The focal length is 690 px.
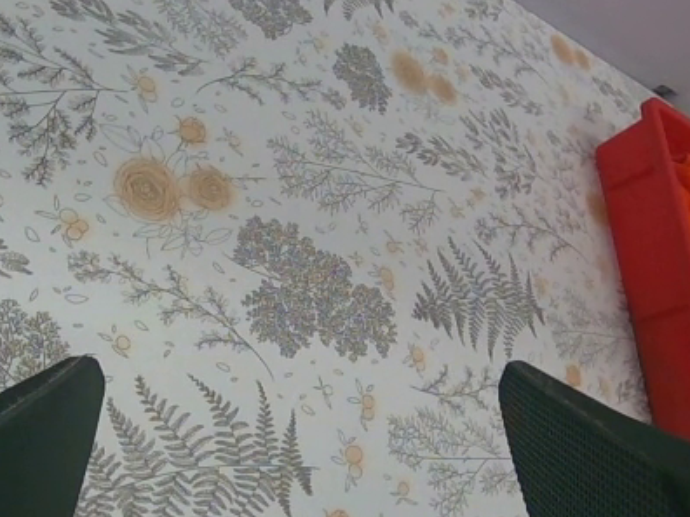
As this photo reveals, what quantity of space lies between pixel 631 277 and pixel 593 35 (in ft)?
1.116

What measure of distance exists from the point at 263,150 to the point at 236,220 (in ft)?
0.199

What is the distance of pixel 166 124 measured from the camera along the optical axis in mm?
410

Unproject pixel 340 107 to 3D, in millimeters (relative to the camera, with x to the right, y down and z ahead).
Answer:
(-4, -113, 517)

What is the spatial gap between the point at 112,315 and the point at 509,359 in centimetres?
31.8

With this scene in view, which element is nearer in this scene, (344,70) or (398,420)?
(398,420)

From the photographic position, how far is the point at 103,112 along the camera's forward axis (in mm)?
384

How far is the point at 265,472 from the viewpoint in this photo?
1.202ft

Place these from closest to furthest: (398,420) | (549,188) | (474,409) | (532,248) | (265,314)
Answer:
1. (265,314)
2. (398,420)
3. (474,409)
4. (532,248)
5. (549,188)

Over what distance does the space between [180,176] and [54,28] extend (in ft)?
0.356

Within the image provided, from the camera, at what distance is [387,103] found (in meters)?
0.556

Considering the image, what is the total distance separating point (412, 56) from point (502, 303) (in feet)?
0.741

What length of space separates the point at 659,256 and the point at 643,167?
94mm

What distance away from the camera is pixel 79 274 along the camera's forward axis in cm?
34.0

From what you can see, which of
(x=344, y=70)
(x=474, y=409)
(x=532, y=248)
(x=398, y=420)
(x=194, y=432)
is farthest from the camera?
(x=532, y=248)

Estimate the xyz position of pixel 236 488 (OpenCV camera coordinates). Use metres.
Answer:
(-0.058, 0.121, 0.352)

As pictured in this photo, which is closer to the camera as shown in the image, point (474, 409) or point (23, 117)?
point (23, 117)

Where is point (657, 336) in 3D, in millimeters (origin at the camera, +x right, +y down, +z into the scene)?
(288, 73, 644)

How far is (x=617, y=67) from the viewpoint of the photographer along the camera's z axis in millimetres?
916

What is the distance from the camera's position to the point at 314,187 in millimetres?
470

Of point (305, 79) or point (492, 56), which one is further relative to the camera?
point (492, 56)

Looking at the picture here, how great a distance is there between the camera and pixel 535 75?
0.733 metres

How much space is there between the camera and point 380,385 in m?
0.443
